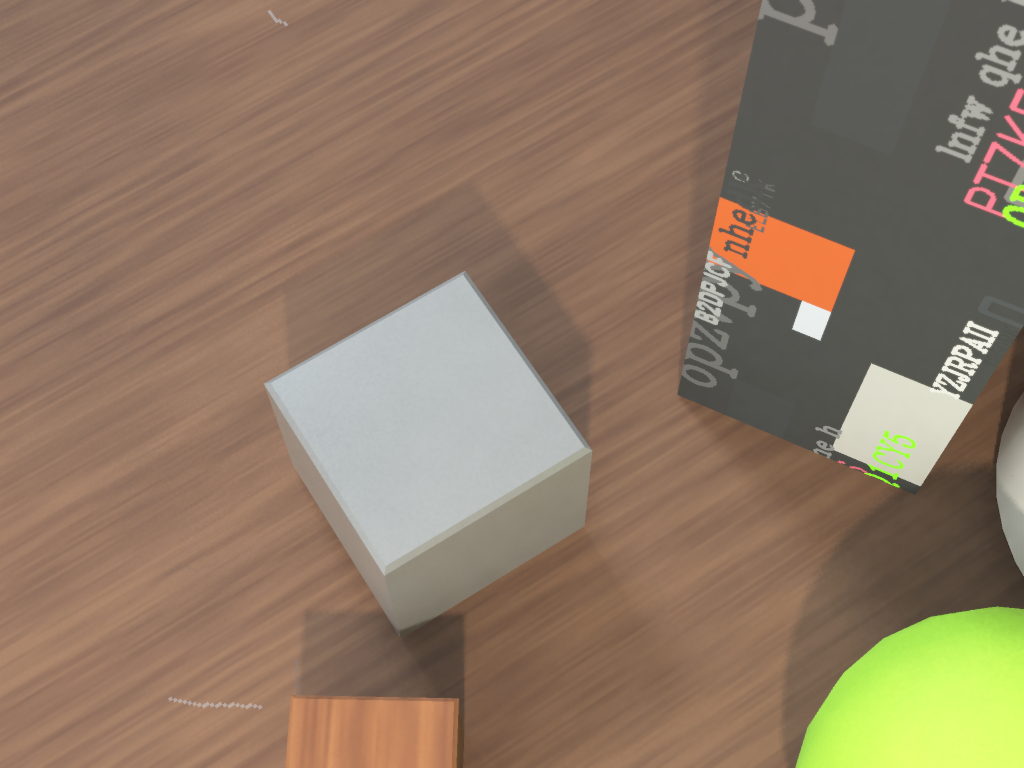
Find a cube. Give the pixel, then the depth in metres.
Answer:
[433, 451], 0.310 metres

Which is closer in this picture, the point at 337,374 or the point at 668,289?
the point at 337,374

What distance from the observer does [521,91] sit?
0.399 metres

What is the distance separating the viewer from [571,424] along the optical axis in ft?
1.026

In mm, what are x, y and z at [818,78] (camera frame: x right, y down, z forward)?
(46, -46, 244)

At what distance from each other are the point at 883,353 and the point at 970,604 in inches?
2.78

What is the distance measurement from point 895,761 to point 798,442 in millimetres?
102

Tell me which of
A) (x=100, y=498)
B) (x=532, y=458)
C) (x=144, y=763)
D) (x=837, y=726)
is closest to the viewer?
(x=837, y=726)

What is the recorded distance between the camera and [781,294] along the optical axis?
0.305m

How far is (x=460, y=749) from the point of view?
1.040 ft

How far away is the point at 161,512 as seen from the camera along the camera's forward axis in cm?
35.5

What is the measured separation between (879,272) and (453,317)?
0.281 ft

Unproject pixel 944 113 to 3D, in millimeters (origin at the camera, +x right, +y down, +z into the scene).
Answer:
(64, -40, 238)

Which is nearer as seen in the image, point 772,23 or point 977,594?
point 772,23

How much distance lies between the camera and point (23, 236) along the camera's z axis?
1.258 feet

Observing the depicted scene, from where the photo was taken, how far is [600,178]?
0.389 meters

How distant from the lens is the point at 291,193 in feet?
1.272

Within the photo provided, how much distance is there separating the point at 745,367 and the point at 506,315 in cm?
6.3
